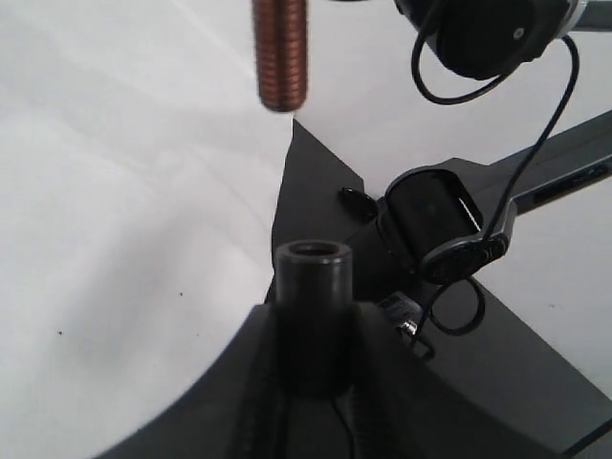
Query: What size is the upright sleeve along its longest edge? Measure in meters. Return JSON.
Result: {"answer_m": 0.036}
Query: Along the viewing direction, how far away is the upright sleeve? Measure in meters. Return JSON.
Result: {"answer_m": 0.103}
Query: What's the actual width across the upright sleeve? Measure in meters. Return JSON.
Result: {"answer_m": 0.017}
